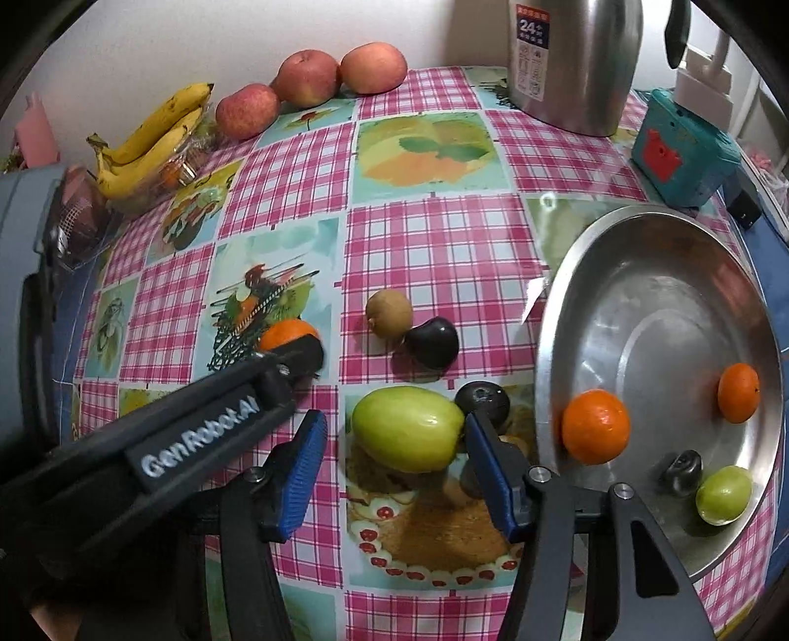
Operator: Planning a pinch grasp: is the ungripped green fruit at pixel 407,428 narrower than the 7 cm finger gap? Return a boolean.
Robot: True
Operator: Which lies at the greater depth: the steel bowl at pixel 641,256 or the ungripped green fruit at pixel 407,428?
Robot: steel bowl
